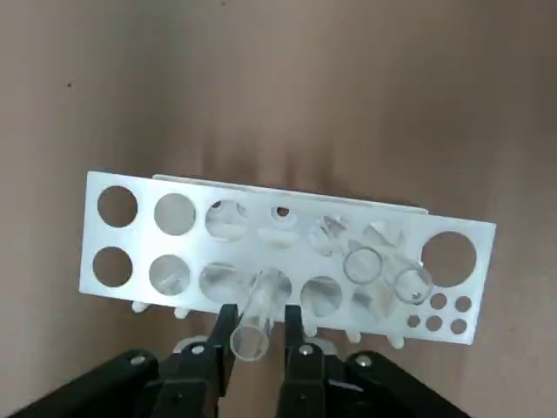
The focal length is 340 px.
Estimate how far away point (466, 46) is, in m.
0.26
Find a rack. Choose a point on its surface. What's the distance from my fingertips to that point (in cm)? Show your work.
Where the fingertips would meet: at (262, 323), depth ≈ 15.6 cm
Rack: at (114, 239), depth ≈ 18.3 cm
Forward = object depth - fingertip depth = 18.3 - 15.6 = 2.7 cm
Right of the fingertips ≈ -8.2 cm
Down from the fingertips ≈ -3.6 cm
Total distance = sqrt(forward^2 + right^2 + down^2) = sqrt(2.7^2 + (-8.2)^2 + (-3.6)^2) = 9.4 cm
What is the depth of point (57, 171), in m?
0.28
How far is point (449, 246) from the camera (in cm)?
27.7
